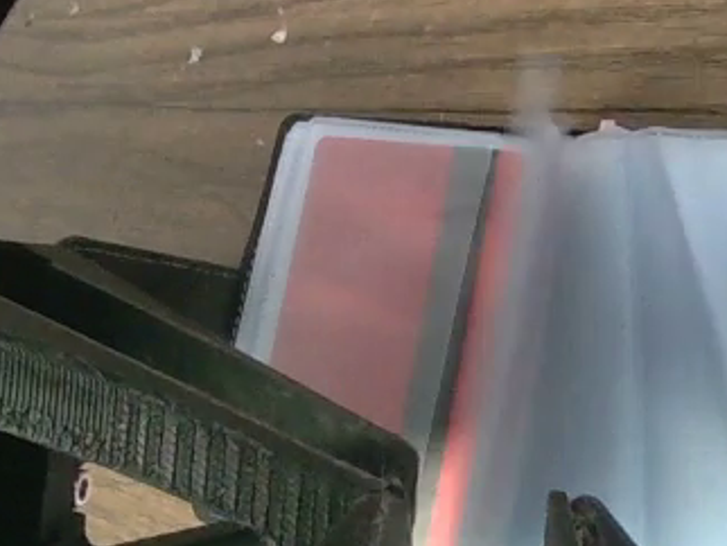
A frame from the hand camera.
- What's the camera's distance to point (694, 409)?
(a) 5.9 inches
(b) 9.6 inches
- a
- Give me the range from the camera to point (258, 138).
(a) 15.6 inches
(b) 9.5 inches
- b
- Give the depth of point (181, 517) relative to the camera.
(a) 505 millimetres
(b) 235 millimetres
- b
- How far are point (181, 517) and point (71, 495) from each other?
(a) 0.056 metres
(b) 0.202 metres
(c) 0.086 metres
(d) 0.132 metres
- c
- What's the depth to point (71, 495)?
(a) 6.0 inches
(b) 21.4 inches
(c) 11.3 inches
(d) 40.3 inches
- a
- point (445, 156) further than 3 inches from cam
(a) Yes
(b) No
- a
